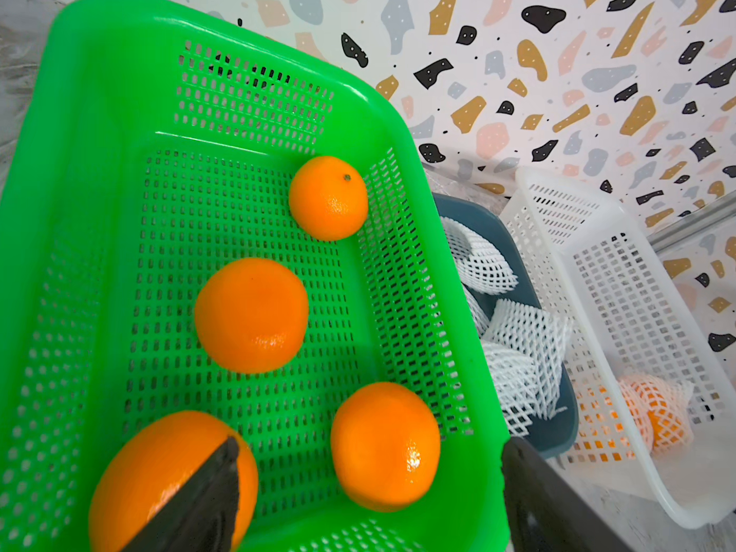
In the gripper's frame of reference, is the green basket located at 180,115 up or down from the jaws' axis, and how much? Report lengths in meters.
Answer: 0.052 up
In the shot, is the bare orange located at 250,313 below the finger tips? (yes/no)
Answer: no
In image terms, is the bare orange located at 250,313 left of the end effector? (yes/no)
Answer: yes
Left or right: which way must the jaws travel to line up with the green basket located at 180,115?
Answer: left
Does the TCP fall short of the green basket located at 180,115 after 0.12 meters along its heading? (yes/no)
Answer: yes
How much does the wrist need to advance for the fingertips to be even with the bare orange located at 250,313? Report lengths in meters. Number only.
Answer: 0.119
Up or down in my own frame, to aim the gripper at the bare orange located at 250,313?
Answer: down
